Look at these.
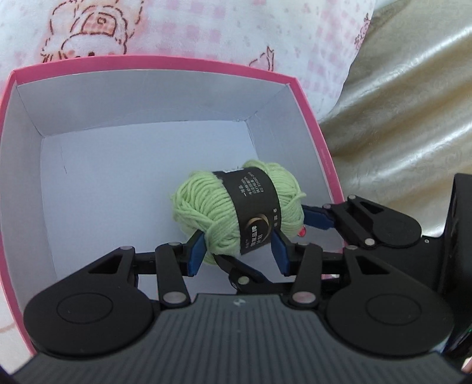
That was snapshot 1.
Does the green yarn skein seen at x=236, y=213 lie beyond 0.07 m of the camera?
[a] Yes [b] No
[a] Yes
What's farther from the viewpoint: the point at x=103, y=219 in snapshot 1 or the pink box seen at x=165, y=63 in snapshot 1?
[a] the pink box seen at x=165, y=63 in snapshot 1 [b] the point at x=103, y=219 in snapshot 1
[b] the point at x=103, y=219 in snapshot 1
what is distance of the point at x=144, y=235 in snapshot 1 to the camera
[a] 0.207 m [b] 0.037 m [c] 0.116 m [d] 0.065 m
[a] 0.207 m
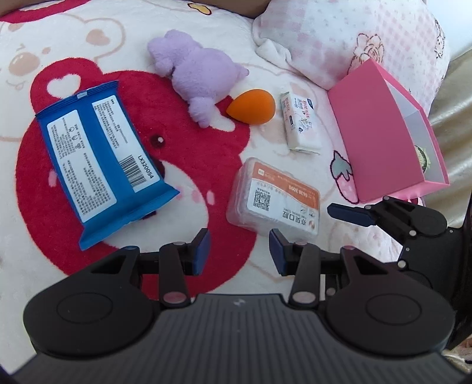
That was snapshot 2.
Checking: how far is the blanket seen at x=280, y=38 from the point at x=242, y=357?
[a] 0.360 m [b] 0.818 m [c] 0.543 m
[a] 0.360 m
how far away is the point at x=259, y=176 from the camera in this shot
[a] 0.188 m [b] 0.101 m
[a] 0.188 m
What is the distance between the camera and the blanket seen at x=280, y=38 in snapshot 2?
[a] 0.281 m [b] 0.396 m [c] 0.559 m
[a] 0.281 m
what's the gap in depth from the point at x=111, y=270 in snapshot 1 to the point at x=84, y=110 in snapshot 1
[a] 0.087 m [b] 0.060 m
[a] 0.087 m
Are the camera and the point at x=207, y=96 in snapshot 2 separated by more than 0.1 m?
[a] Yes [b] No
[a] Yes
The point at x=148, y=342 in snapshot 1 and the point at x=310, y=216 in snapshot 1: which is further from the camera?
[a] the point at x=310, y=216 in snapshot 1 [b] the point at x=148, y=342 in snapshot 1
[a] the point at x=310, y=216 in snapshot 1
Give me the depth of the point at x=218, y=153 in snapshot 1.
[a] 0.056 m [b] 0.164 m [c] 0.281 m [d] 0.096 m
[c] 0.281 m
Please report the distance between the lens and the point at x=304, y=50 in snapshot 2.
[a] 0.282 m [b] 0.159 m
[a] 0.282 m
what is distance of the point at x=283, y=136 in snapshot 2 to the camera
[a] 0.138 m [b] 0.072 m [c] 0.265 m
[c] 0.265 m
